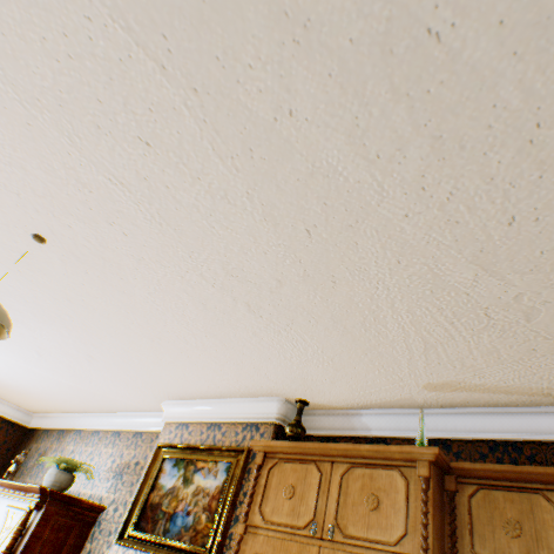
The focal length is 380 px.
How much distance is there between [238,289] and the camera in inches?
102

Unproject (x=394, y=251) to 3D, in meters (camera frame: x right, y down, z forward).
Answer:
(0.63, -0.14, 1.95)

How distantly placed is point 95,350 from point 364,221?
347 centimetres

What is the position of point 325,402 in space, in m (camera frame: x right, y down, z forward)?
(0.50, 1.24, 3.74)

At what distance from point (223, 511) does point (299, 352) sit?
1.75 m

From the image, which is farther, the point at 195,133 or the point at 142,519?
the point at 142,519

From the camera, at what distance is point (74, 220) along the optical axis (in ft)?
8.11

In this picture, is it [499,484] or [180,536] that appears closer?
[499,484]

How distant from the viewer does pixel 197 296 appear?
110 inches

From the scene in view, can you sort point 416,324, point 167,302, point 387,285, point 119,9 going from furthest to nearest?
1. point 167,302
2. point 416,324
3. point 387,285
4. point 119,9

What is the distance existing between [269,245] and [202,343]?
1562 millimetres

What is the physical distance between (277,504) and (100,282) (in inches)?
82.5

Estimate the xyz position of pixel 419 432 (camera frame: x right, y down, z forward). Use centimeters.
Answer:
(128, 138, 328)

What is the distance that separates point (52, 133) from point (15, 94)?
202 millimetres

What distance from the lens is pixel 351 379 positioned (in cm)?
323

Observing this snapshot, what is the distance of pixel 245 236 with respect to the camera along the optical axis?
2.17 m

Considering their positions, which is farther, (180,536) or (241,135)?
(180,536)

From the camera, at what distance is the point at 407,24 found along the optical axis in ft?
3.86

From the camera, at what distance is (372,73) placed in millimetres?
1319

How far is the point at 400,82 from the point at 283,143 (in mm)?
542

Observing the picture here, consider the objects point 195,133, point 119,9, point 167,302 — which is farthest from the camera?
point 167,302

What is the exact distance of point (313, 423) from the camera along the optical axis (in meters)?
3.96

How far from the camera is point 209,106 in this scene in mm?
1601
